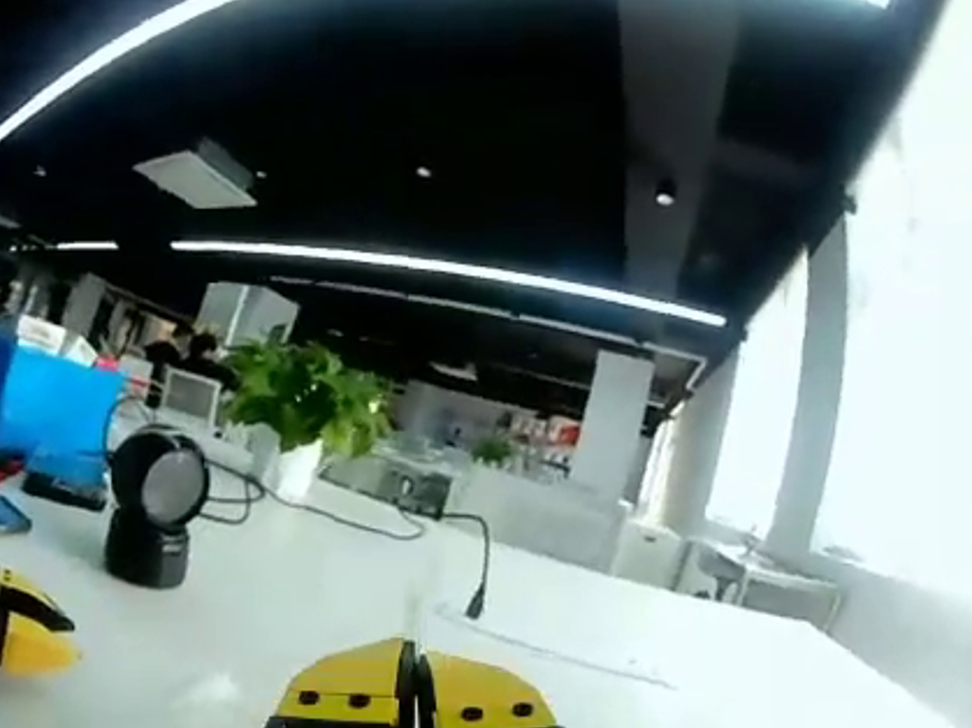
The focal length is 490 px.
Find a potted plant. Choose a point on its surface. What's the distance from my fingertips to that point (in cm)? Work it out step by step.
Where the fingertips would meet: pixel (475, 609), depth ~ 12.8 cm
Potted plant: pixel (312, 404), depth ~ 90.2 cm
Ahead = object depth - fingertip depth = 90.2 - 12.8 = 77.4 cm
Right of the fingertips ~ -24.1 cm
Down from the fingertips ~ -6.5 cm
Distance = sqrt(ahead**2 + right**2 + down**2) = sqrt(77.4**2 + (-24.1)**2 + (-6.5)**2) = 81.3 cm
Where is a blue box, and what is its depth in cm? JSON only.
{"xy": [33, 399], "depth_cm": 50.3}
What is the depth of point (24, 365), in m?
0.480
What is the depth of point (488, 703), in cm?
7.9
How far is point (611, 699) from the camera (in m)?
0.372
